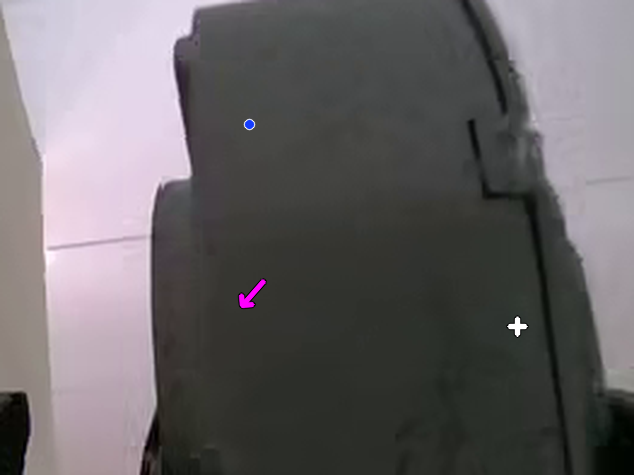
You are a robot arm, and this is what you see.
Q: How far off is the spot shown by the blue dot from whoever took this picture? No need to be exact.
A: 10 centimetres
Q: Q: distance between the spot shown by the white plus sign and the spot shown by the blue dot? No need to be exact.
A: 3 centimetres
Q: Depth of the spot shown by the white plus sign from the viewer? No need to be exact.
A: 9 centimetres
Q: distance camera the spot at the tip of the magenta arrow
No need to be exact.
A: 9 centimetres
